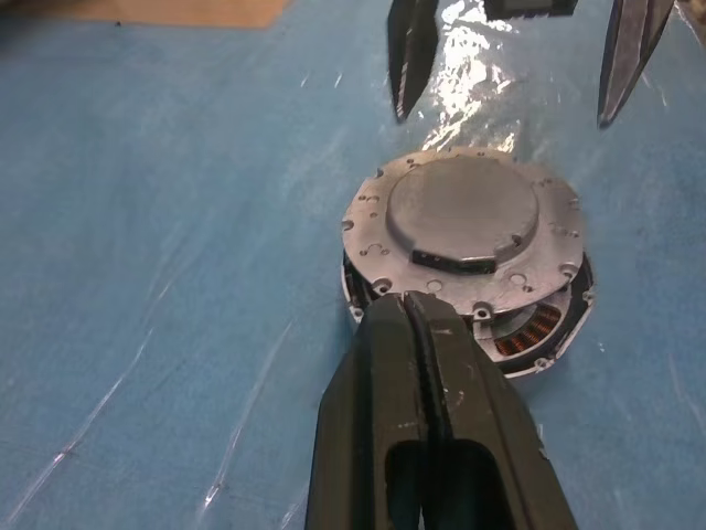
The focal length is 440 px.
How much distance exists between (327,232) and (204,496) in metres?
0.125

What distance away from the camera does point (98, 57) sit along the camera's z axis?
0.357 m

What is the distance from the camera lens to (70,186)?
256mm

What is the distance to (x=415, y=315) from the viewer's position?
81 mm

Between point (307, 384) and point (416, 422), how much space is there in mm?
113

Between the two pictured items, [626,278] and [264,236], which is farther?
[264,236]

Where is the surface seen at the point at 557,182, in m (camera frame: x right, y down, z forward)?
(0.077, -0.032, 0.163)

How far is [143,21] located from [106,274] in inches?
11.89

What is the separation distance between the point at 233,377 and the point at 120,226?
0.117m

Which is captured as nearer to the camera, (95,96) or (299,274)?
(299,274)

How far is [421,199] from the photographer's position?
0.528 ft

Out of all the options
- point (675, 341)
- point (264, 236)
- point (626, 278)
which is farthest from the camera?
point (264, 236)

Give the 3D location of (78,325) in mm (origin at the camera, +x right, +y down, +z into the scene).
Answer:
(-125, 26, 194)

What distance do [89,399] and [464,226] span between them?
0.526 feet

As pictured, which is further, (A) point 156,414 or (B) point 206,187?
(B) point 206,187

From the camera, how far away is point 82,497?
0.491 ft

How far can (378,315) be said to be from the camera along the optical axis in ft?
0.266

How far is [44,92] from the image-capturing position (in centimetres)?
32.9

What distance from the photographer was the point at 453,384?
0.210 feet

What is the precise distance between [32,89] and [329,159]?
0.261 metres

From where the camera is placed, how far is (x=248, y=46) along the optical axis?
34.7 cm

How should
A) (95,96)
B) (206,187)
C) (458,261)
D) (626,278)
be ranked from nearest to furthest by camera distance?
(458,261) < (626,278) < (206,187) < (95,96)

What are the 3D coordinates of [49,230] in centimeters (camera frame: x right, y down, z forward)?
(-16.7, -2.0, 23.4)
